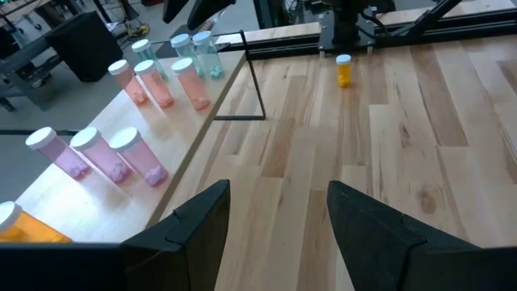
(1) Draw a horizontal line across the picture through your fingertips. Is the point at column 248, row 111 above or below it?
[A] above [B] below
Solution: A
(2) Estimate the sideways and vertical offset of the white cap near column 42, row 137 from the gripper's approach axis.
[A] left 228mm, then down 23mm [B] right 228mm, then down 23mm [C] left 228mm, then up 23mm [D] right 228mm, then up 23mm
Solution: A
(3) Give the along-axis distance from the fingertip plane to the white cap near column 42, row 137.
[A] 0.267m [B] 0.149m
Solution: B
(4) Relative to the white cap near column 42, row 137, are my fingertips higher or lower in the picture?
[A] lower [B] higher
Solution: A
